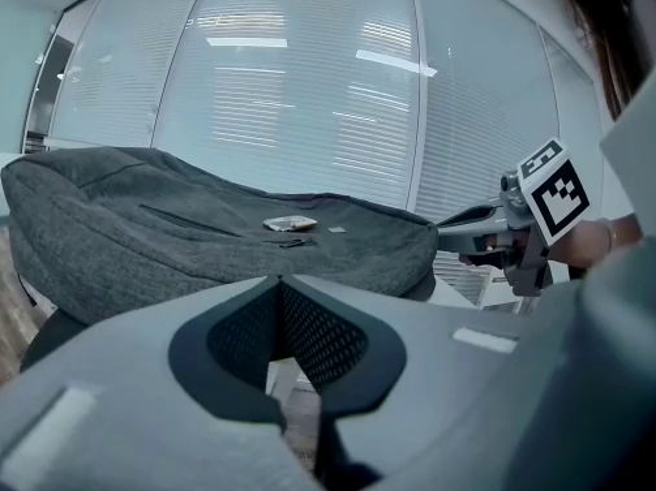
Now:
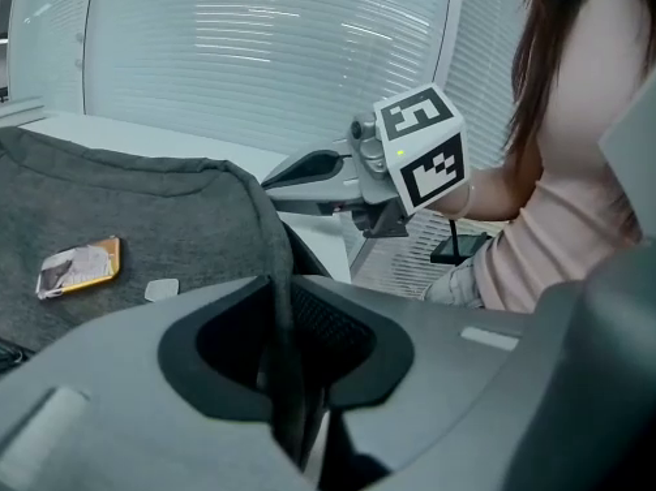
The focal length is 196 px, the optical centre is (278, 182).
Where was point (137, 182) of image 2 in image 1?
[279, 202]
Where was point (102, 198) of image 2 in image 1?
[266, 206]
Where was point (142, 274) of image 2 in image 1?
[322, 226]
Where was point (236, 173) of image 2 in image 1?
[337, 196]
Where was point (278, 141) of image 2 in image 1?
hidden
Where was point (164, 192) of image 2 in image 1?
[298, 207]
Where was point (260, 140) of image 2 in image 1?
hidden
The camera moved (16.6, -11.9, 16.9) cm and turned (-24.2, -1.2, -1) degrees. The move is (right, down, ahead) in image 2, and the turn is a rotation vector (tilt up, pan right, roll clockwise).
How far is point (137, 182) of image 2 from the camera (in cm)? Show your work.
Match in image 1: (279, 202)
Lens distortion: too large to triangulate
Estimated depth ≈ 19.2 cm
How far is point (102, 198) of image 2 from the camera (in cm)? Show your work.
Match in image 1: (266, 206)
Lens distortion: too large to triangulate
Estimated depth ≈ 16.1 cm
